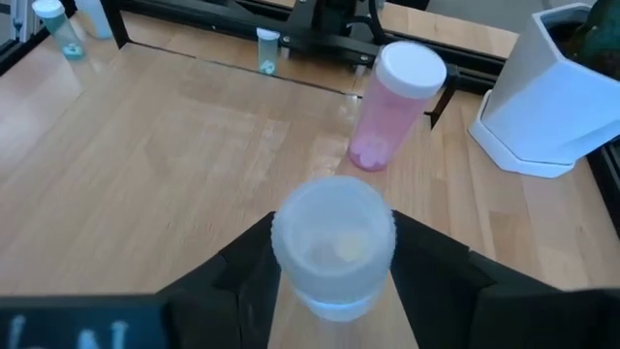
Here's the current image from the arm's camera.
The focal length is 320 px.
Depth aside, aligning with the pink bottle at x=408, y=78 needs a move of 2.6 cm right and 4.8 cm up.
Along where the gripper points, the separation between its tips and the pink bottle is 2.6 cm.
